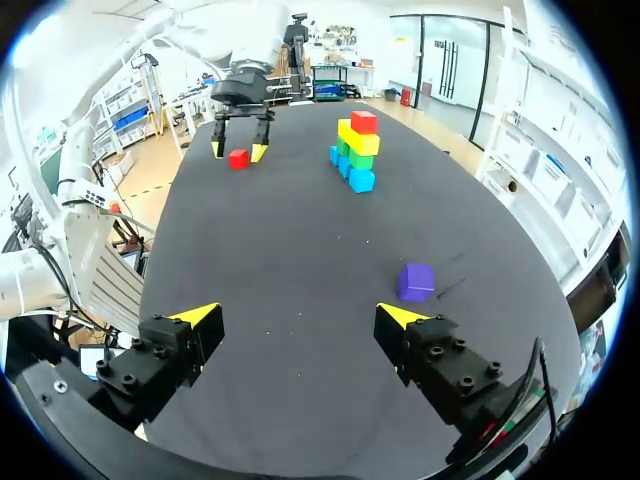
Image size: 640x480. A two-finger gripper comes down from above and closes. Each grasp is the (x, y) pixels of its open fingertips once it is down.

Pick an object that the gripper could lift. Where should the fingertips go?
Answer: [[393, 275], [432, 295]]

